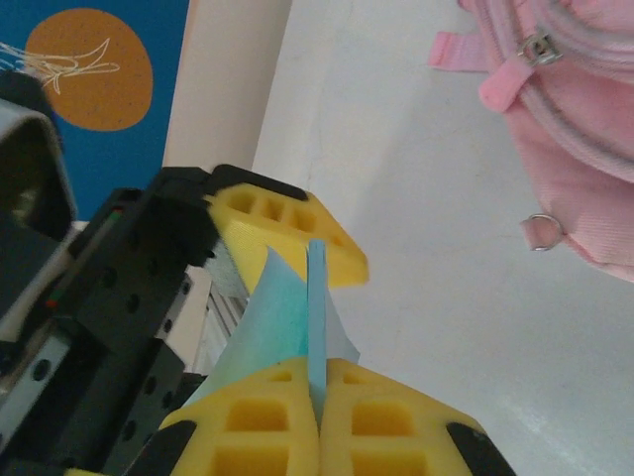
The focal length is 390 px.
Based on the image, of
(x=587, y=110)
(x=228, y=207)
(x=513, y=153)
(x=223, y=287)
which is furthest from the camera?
(x=513, y=153)

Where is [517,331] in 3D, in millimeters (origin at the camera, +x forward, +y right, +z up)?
(229, 120, -55)

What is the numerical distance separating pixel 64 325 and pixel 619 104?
172mm

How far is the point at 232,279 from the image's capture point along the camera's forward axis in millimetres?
173

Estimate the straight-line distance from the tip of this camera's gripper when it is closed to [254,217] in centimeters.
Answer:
7.0

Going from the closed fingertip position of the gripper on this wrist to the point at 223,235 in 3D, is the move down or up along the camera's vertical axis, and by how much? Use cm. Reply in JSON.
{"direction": "up", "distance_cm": 3.5}

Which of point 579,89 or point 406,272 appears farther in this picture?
point 406,272

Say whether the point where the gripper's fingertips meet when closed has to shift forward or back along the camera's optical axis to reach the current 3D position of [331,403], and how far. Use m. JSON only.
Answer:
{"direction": "back", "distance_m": 0.024}

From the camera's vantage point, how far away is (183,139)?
63.8cm

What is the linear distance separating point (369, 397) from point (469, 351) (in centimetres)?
21.1

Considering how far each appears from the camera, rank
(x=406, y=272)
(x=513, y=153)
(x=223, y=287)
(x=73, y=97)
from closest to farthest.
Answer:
(x=223, y=287), (x=513, y=153), (x=406, y=272), (x=73, y=97)

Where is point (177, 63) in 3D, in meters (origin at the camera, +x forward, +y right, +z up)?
(0.595, -0.211, 0.268)

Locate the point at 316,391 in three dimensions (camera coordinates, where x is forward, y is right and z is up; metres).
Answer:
(0.074, 0.000, -0.029)

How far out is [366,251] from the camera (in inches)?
14.21

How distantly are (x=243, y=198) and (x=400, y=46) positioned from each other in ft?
0.894

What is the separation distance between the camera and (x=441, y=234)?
0.287 m

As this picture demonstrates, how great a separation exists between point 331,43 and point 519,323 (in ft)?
1.229

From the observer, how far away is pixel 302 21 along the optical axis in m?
0.529

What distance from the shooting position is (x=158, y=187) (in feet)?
0.486

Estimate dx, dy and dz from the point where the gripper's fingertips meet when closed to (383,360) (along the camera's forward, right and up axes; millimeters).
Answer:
(231, 56, -69)

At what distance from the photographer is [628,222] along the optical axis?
4.30 inches

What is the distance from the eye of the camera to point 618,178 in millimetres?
110

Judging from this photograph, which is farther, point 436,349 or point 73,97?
point 73,97

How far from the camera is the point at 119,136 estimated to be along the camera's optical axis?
59.5 cm

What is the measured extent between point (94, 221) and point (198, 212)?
3.8cm

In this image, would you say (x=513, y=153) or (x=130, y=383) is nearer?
(x=130, y=383)

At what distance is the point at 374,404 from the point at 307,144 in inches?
17.21
